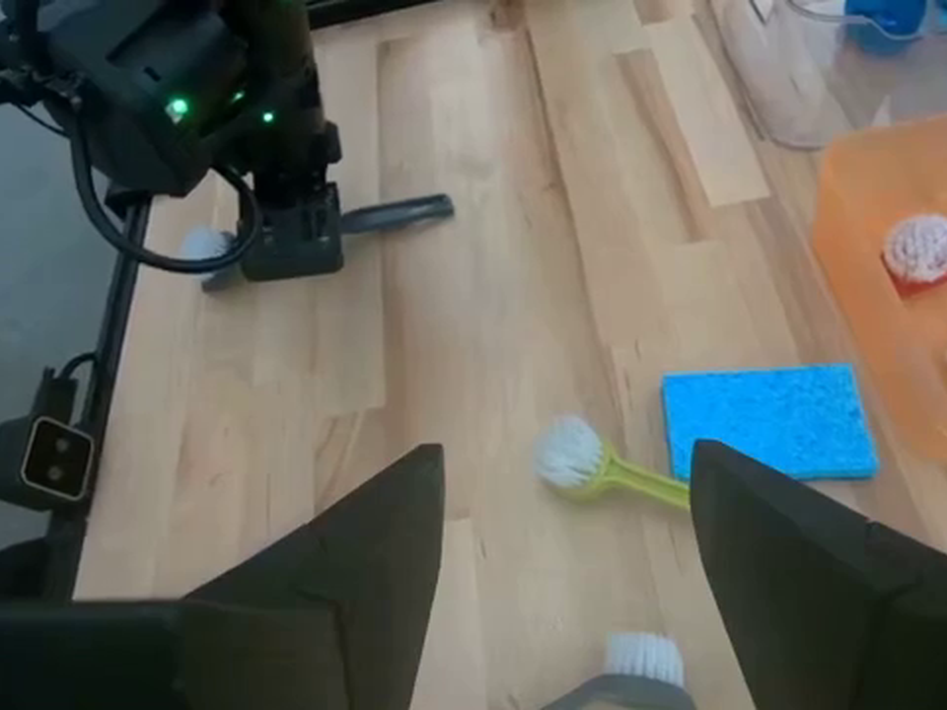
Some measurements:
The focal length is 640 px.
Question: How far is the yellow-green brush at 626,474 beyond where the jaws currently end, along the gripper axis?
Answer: Ignoring sideways offset, the yellow-green brush at 626,474 is ahead of the fingertips along the gripper's pointing direction by 7.7 inches.

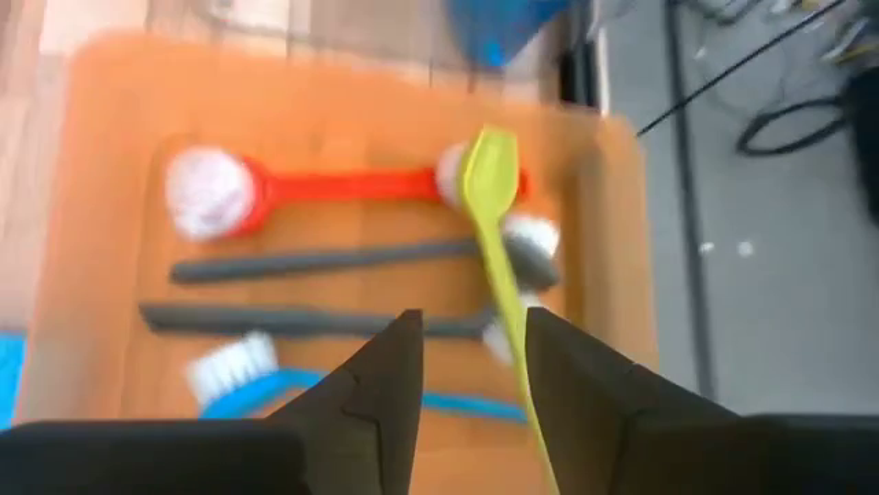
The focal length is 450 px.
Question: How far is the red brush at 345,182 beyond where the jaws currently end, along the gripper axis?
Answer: Ignoring sideways offset, the red brush at 345,182 is ahead of the fingertips along the gripper's pointing direction by 5.4 inches.

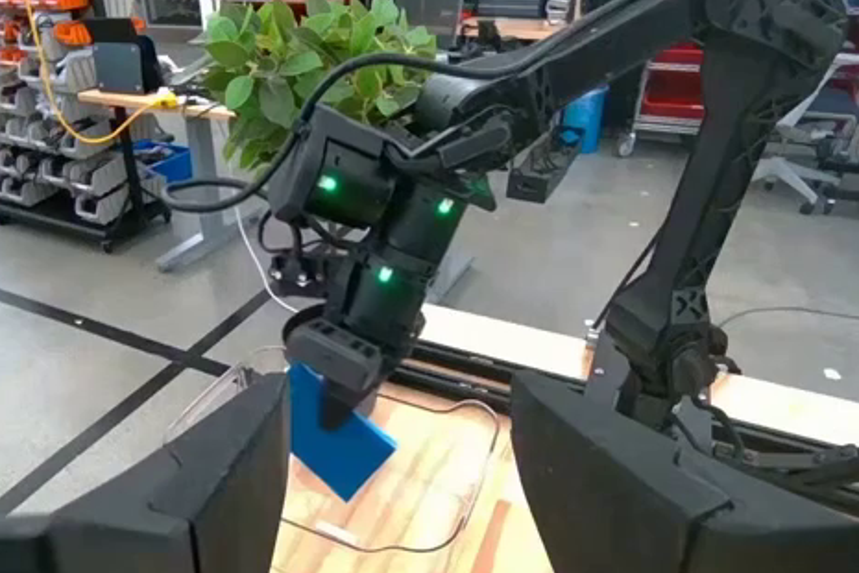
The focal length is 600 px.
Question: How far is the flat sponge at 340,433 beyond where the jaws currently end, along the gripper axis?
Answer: Ignoring sideways offset, the flat sponge at 340,433 is ahead of the fingertips along the gripper's pointing direction by 12.2 inches.

